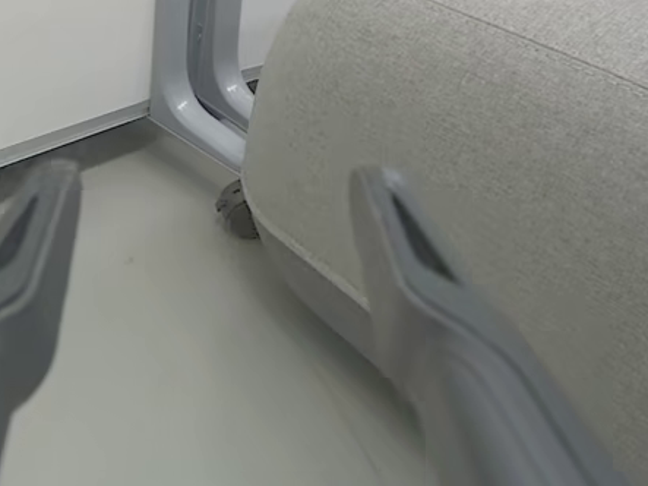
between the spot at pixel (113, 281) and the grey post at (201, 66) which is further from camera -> The grey post at (201, 66).
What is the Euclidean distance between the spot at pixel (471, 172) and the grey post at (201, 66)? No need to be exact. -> Approx. 18 in.
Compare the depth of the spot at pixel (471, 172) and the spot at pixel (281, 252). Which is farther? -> The spot at pixel (281, 252).
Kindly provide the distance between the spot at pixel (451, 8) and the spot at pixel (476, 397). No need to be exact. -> Approx. 16 in.
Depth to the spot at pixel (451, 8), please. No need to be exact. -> Approx. 17 in.
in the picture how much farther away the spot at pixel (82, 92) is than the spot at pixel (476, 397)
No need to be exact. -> Approx. 24 in.
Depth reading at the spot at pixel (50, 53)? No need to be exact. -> Approx. 25 in.
